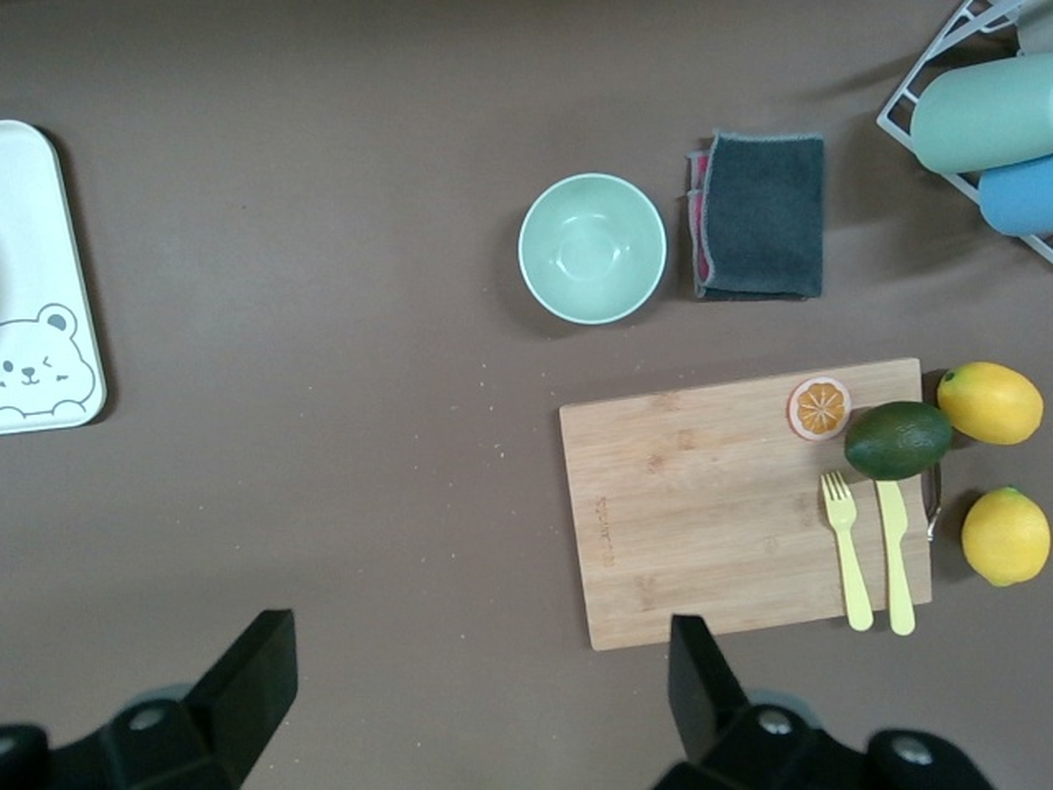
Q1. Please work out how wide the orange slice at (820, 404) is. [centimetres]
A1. 6

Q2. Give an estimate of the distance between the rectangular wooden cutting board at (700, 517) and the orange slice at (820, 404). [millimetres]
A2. 149

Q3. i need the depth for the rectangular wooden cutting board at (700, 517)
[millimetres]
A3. 590

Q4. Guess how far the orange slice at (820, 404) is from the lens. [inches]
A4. 23

